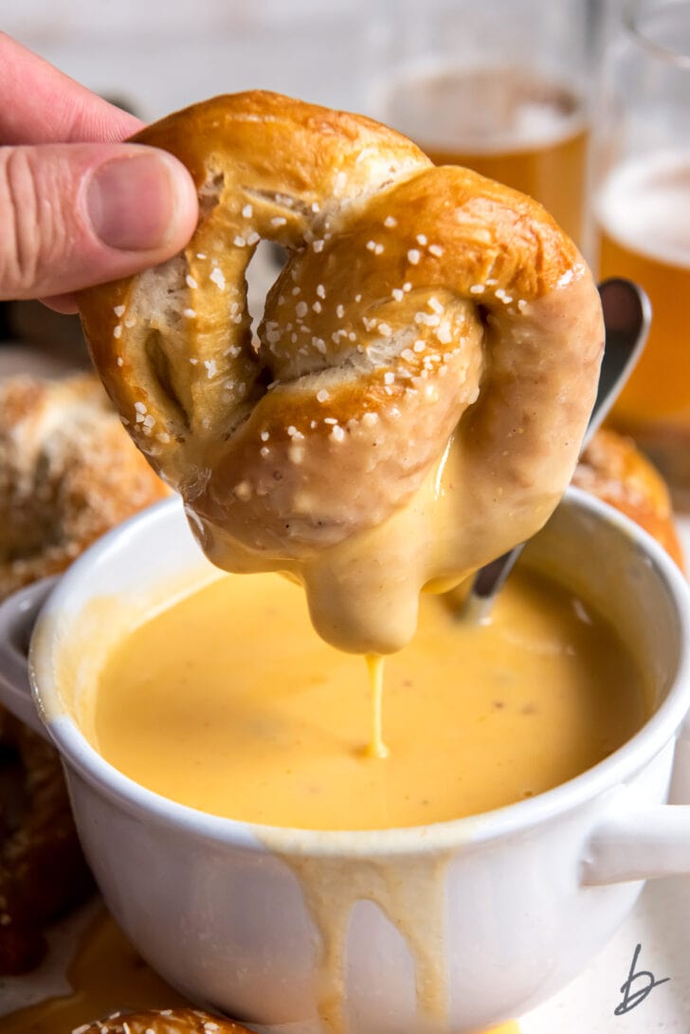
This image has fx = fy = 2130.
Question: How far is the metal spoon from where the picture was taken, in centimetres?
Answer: 44.3 cm

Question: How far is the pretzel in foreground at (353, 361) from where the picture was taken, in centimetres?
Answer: 33.2 cm

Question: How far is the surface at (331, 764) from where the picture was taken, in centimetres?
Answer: 38.3 cm

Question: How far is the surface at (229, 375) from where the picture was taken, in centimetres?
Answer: 34.4 cm

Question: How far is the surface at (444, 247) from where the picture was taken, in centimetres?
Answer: 32.6 cm

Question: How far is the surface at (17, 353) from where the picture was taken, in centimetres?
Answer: 63.6 cm

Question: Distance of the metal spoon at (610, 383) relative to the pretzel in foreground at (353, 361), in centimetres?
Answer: 12.3 cm

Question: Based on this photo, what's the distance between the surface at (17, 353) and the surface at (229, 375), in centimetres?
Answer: 30.3 cm

